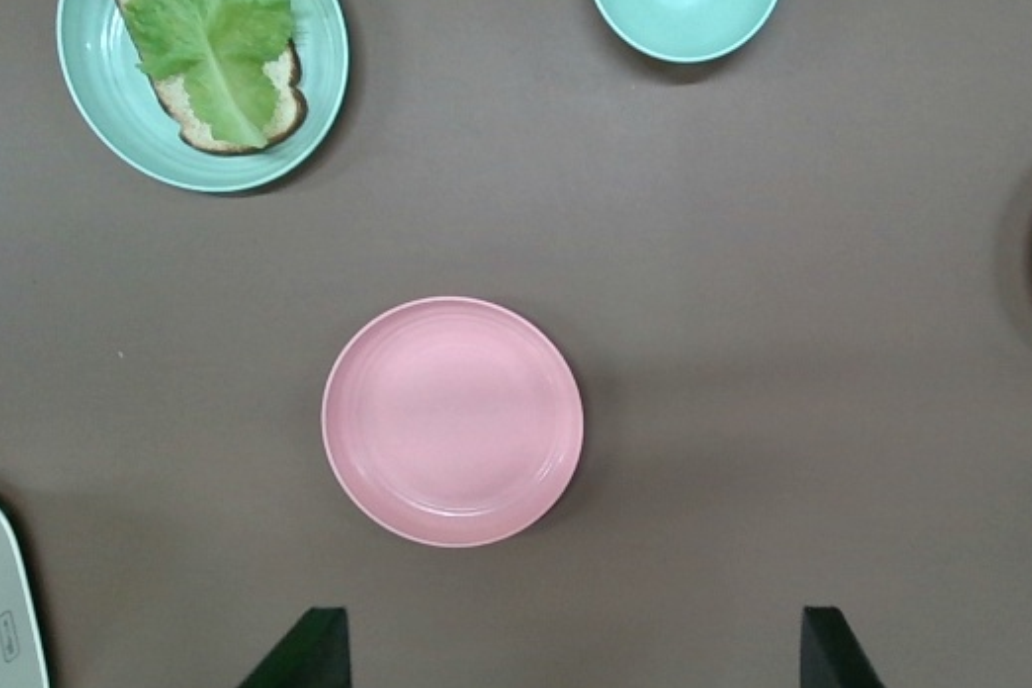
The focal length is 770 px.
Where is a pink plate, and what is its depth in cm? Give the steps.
Location: (453, 410)
Opposite edges: (323, 422), (582, 422)
Size in pixels = 582 - 323 = 259 px
True size ≈ 19.7 cm
Distance from the camera = focal length * true size / size in pixels = 770 * 19.7 / 259 = 58.6 cm
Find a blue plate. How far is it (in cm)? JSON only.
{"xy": [111, 89], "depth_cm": 55.0}
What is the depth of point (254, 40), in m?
0.534
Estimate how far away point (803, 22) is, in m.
0.571
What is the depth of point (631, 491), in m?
0.622
